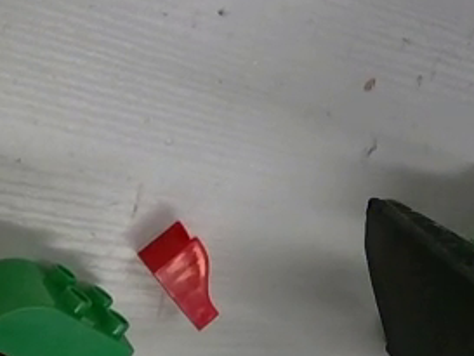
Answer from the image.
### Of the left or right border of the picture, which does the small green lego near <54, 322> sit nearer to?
left

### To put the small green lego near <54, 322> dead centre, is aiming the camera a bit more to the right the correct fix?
no

